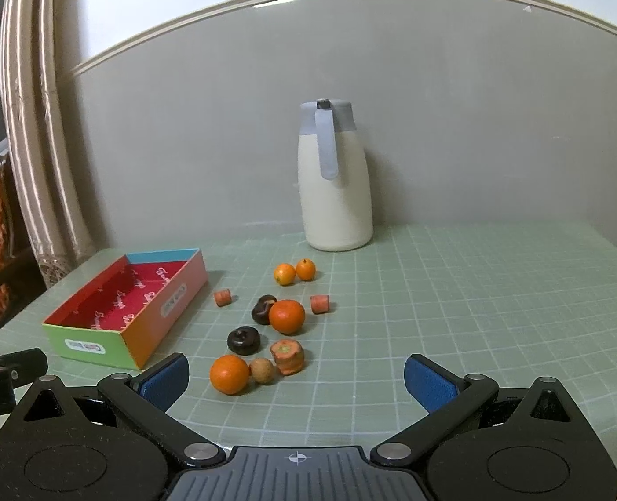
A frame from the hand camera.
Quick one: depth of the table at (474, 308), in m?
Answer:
0.378 metres
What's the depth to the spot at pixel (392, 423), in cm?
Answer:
23.8 centimetres
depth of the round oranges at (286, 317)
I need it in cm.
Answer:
36.4 centimetres
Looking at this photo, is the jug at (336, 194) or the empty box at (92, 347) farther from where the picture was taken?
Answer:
the jug
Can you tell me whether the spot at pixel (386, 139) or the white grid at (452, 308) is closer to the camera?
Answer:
the white grid at (452, 308)
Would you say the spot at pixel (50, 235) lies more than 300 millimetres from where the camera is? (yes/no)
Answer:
yes
